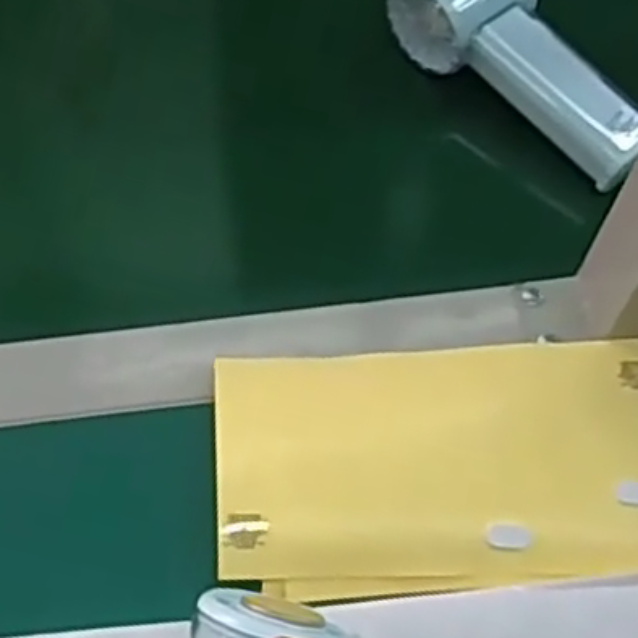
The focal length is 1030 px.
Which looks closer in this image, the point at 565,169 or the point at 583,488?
the point at 583,488

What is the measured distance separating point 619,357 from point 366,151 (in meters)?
0.58

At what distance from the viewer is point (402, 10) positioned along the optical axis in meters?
0.55

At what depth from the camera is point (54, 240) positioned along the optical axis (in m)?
1.29

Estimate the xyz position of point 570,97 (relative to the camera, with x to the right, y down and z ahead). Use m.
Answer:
(0.122, -0.108, 0.513)

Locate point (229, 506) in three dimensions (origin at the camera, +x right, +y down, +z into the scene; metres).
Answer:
(-0.037, 0.076, 0.418)

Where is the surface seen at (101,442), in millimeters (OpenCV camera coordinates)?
(-116, 66, 542)

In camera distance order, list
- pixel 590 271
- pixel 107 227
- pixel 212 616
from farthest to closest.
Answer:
pixel 107 227, pixel 590 271, pixel 212 616

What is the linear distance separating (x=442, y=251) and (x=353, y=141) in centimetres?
14.3

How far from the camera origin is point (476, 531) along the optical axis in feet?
1.41

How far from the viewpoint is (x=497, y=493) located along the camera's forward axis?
43.7cm

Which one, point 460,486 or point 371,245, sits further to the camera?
point 371,245

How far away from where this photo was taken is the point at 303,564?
0.42 m

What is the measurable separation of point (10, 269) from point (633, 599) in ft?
3.35

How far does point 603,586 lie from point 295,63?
780 millimetres

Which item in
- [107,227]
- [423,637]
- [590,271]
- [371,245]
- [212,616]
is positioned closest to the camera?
[212,616]

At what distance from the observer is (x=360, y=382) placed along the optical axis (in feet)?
1.51

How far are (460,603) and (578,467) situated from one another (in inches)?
3.06

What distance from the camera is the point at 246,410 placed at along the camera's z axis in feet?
1.45

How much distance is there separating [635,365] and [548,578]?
10.8 cm

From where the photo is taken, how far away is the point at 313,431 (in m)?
0.44

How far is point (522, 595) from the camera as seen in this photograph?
16.43 inches
